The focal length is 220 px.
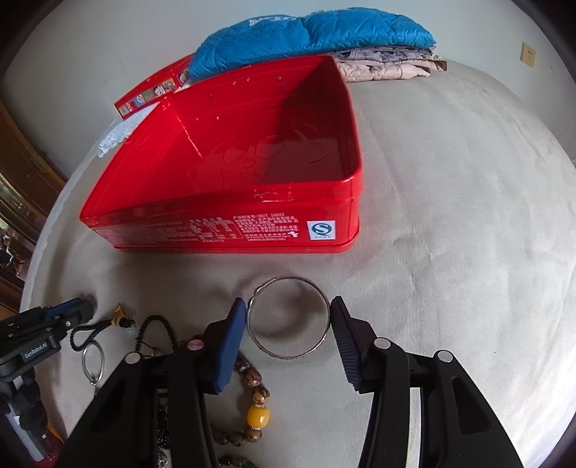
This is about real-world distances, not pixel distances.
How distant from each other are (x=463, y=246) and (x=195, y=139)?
33.4 centimetres

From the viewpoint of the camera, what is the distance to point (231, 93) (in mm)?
249

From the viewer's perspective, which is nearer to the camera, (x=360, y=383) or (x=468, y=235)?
(x=360, y=383)

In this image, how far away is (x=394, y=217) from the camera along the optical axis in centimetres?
15.1

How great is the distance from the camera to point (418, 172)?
16.5 centimetres

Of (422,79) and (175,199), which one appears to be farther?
(422,79)

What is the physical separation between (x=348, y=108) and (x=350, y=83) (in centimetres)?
21.9

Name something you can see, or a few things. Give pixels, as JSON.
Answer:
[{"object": "amber-bead bracelet", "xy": [257, 413]}, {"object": "thin silver bangle", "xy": [288, 318]}]

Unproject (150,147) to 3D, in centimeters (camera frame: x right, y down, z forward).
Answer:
(-18.7, -13.3, 23.6)

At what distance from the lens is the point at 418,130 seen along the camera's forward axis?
0.192m

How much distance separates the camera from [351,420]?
0.096 metres

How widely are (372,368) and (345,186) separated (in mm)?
74

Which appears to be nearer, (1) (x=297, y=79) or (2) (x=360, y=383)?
(2) (x=360, y=383)

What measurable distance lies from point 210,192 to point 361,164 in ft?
0.242

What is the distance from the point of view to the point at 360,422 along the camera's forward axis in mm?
94

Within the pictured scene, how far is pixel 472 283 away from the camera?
0.115 meters

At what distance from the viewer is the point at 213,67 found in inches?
11.64

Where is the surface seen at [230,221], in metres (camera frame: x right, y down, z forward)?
(-0.033, -0.014, 0.124)
